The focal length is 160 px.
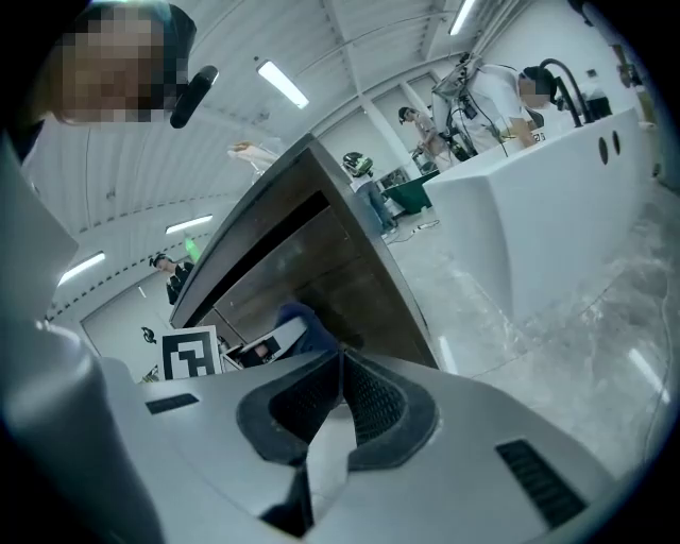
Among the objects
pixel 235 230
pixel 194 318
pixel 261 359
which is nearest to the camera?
pixel 261 359

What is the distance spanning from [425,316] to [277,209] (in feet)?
2.795

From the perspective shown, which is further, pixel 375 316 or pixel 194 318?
pixel 194 318

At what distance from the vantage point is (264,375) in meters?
0.068

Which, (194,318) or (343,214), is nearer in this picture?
(343,214)

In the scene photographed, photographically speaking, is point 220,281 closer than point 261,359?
No

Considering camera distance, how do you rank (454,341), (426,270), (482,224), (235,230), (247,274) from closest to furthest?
1. (235,230)
2. (247,274)
3. (482,224)
4. (454,341)
5. (426,270)

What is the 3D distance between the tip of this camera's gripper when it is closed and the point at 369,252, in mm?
138

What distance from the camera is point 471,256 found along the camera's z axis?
667 mm

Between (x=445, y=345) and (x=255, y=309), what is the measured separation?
71.3 centimetres

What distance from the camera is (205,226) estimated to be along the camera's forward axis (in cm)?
377.9

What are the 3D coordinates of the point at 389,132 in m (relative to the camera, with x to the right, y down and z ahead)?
(1.030, -2.957, 2.736)

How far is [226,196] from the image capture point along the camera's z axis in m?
3.390

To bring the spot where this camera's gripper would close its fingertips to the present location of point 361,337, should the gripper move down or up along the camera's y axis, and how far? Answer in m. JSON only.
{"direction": "down", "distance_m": 0.066}

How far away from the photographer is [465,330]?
0.563 m

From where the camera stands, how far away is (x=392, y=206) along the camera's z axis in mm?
3161

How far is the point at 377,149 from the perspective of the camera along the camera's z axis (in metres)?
2.996

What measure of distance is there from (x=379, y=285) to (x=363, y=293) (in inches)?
1.10

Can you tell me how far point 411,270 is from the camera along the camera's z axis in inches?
49.44

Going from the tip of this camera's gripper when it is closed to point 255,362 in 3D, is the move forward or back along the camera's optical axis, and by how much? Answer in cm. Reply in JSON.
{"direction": "forward", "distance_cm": 4.8}

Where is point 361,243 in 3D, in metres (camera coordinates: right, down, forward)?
(0.027, -0.035, 0.209)

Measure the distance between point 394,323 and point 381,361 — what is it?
17.9 cm

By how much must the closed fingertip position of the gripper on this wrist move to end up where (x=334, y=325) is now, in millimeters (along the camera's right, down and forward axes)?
(-5, 44, 168)

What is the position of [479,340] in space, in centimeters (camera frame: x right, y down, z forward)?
(54.5, 27.5, 48.8)

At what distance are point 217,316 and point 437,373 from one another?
17.82 inches

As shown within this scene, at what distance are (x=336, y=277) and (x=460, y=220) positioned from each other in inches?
26.84

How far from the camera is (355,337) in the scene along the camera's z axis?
277 mm
